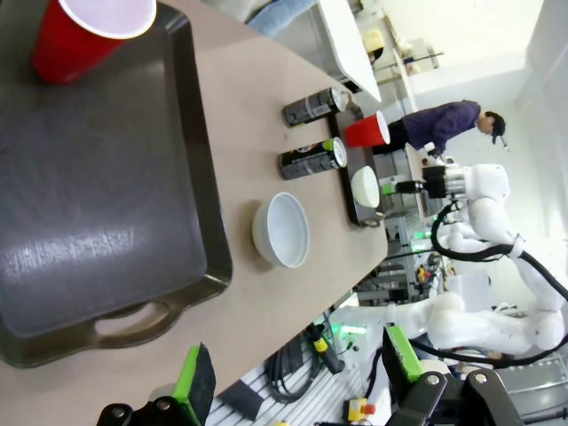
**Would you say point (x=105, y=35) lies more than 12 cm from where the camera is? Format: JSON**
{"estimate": true}

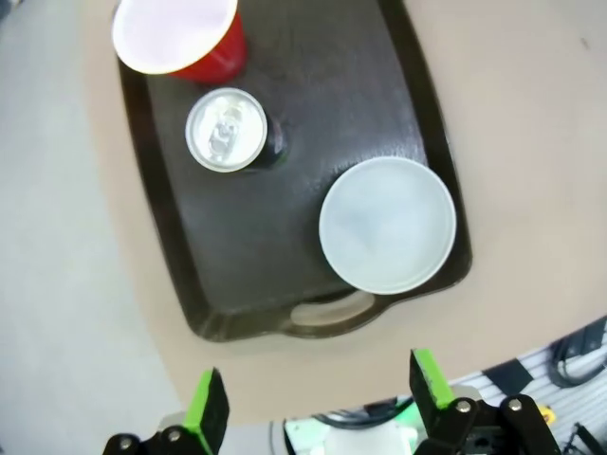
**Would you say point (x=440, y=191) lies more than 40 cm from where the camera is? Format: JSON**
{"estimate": false}

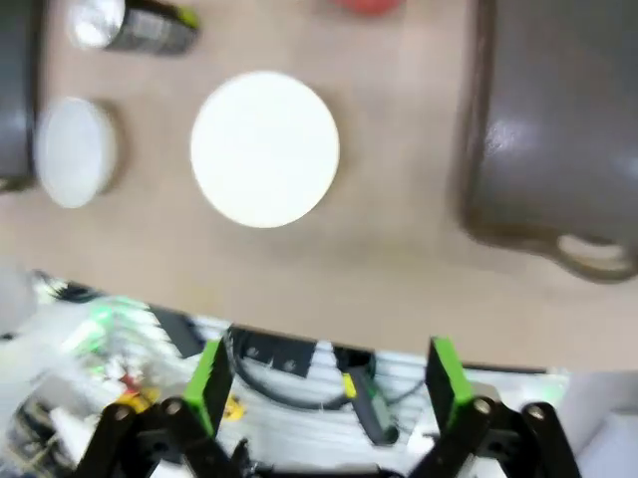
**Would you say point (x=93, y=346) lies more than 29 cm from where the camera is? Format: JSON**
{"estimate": true}

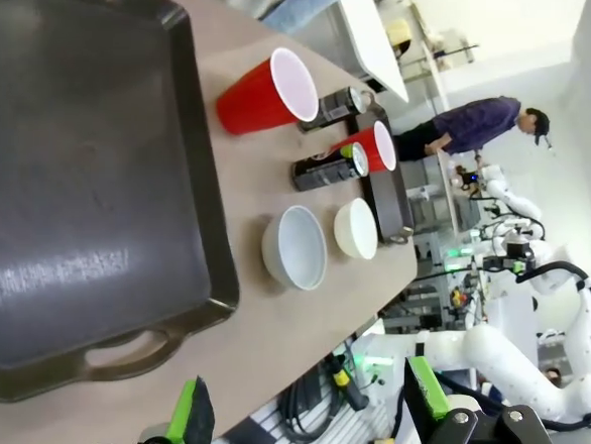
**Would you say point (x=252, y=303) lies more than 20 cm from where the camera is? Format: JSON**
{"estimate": true}

